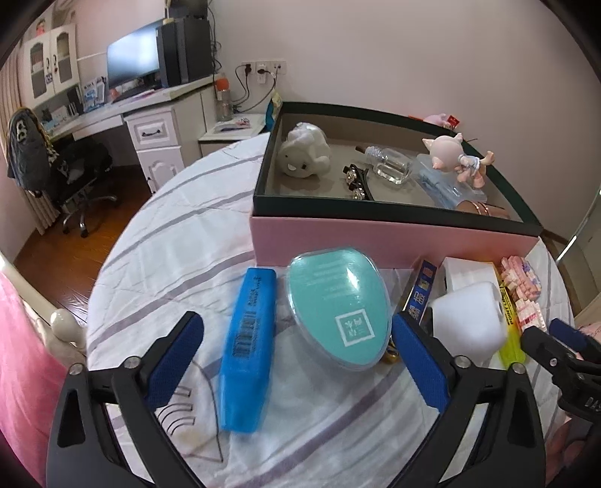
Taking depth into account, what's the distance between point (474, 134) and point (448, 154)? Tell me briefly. Approximately 146.1 centimeters.
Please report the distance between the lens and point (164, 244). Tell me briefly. Depth: 16.9 centimeters.
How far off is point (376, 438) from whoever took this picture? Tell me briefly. Roughly 8.6 centimeters from the viewpoint.
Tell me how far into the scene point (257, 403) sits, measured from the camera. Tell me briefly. Close to 9.5 centimeters.
